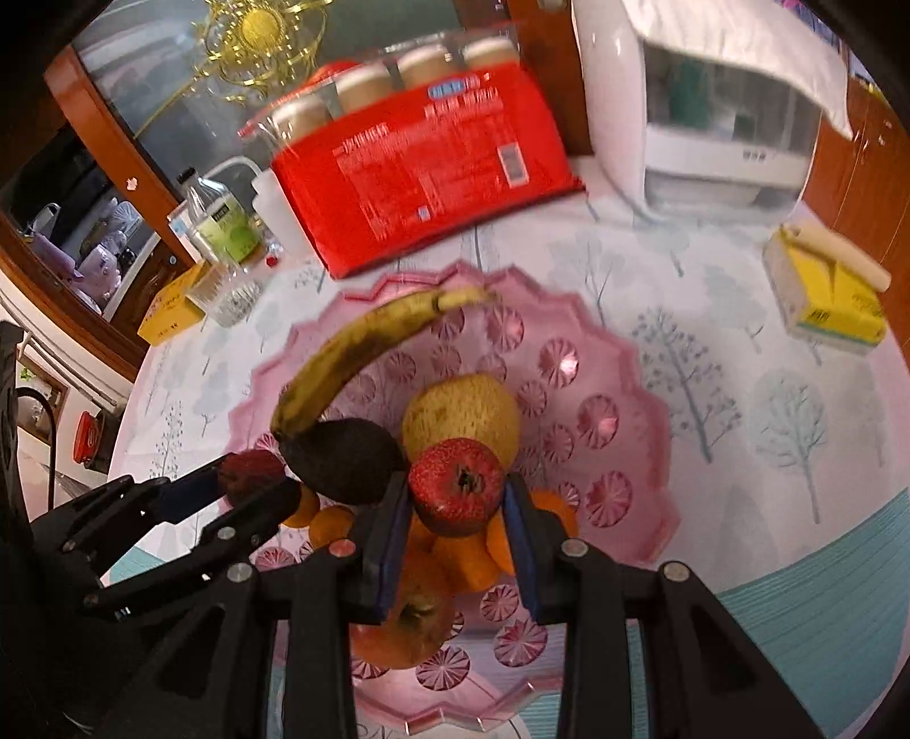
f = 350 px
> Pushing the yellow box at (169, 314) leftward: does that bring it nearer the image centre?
no
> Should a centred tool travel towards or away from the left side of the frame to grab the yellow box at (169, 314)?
towards
